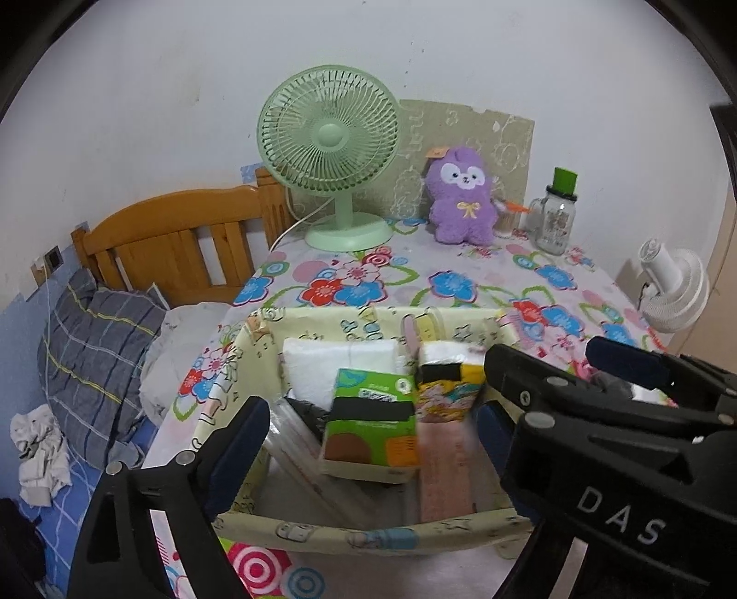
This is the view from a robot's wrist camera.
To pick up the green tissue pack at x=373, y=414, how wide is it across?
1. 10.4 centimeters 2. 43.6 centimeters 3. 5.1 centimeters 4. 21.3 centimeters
3

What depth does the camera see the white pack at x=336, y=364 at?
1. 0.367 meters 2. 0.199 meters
2

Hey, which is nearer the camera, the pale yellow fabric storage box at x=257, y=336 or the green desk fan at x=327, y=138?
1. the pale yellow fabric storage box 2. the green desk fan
1

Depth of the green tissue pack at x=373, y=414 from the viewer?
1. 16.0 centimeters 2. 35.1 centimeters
1

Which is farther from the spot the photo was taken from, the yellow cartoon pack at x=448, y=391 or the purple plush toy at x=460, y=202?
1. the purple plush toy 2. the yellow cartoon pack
1

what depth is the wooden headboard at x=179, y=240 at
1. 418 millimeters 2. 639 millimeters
2

